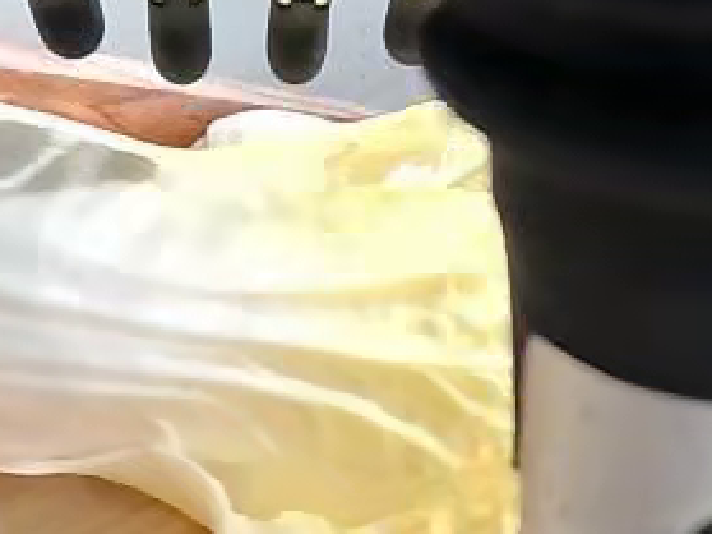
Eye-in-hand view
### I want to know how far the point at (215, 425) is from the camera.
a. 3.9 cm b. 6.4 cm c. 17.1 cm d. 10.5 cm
c

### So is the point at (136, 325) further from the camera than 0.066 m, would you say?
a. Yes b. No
a

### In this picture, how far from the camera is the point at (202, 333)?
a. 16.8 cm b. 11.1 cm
a

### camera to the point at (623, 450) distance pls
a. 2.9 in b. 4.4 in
a

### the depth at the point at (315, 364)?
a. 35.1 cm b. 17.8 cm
b

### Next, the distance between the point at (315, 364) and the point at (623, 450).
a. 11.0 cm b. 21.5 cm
a

